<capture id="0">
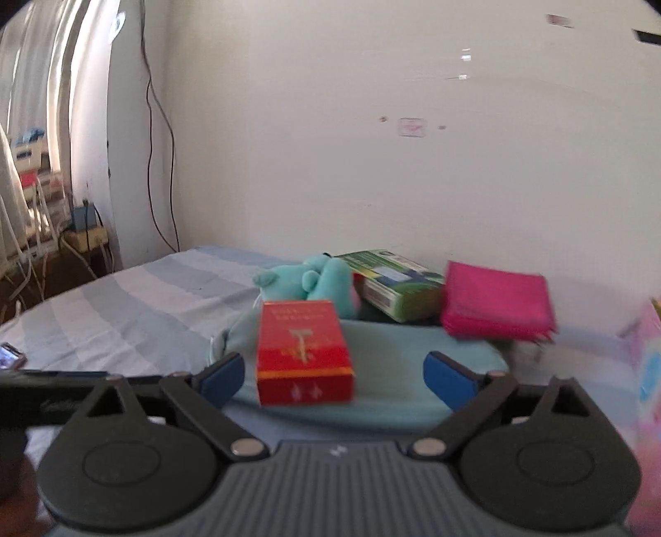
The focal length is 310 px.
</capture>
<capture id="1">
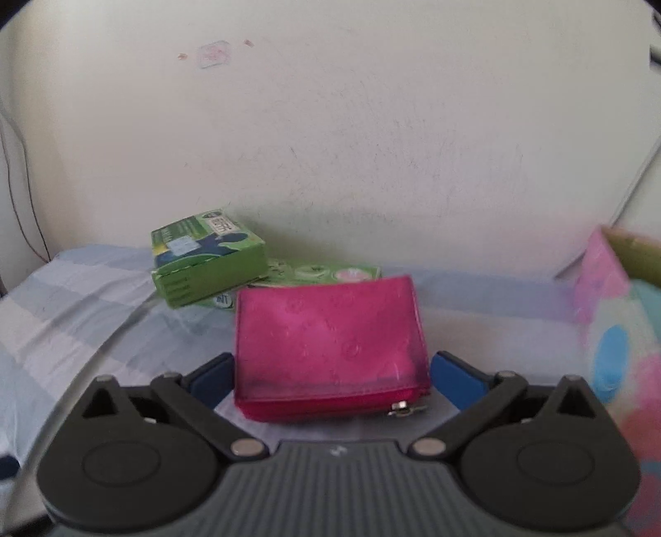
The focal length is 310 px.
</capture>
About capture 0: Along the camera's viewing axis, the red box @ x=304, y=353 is 18.4 centimeters out.
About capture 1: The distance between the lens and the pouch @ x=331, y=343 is 13.3 centimeters.
